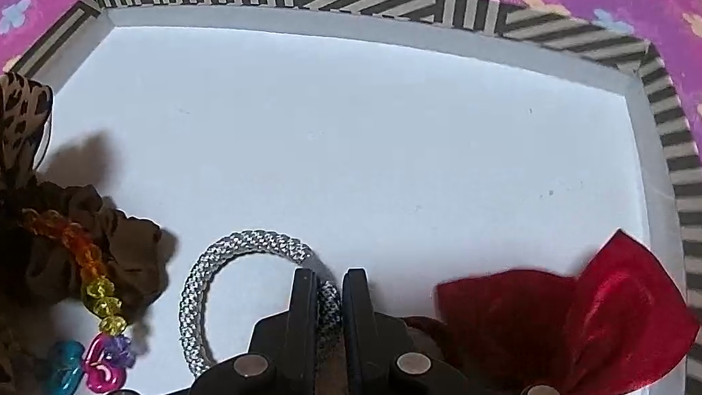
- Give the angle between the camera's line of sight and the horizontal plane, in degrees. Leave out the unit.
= 57
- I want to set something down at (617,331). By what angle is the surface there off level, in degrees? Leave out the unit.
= 19
